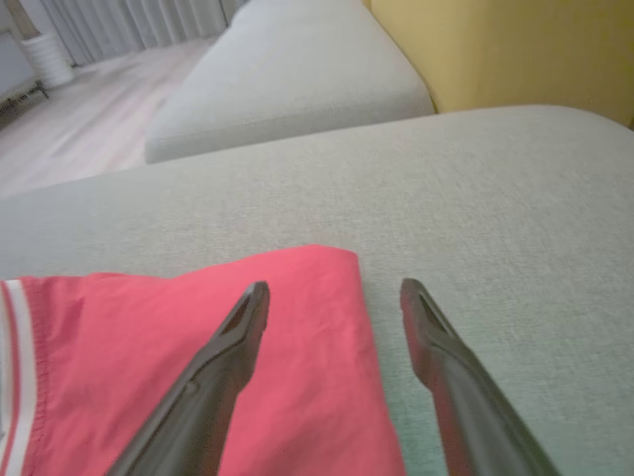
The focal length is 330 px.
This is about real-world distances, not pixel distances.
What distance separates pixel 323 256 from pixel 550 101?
516 mm

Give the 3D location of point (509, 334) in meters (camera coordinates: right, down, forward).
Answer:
(0.111, 0.055, 0.178)

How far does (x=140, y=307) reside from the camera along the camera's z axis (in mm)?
179

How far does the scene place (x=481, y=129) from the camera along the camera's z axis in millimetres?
359

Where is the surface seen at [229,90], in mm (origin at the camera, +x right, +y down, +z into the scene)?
(-169, -284, 659)

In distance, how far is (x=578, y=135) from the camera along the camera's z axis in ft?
1.080

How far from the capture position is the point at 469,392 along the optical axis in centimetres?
6.4

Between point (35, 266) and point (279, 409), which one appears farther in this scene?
point (35, 266)

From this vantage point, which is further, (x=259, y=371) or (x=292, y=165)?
(x=292, y=165)

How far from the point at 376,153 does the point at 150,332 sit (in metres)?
0.266

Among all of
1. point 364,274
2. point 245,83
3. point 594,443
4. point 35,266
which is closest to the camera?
point 594,443

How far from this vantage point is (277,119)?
1.956ft

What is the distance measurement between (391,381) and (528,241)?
5.63 inches

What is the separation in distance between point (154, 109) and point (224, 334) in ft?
7.015

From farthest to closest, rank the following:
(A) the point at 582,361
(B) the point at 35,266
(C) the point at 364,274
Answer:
(B) the point at 35,266, (C) the point at 364,274, (A) the point at 582,361

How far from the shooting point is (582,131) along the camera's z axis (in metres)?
0.340

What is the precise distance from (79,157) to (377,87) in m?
1.560

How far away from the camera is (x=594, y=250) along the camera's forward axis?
21.2cm

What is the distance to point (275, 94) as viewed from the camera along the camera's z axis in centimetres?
62.1

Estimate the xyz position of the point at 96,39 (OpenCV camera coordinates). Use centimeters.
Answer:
(-219.2, -197.5, 338.3)

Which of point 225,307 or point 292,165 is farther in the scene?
point 292,165

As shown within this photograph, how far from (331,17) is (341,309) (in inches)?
43.69

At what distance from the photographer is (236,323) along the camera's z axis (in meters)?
0.091
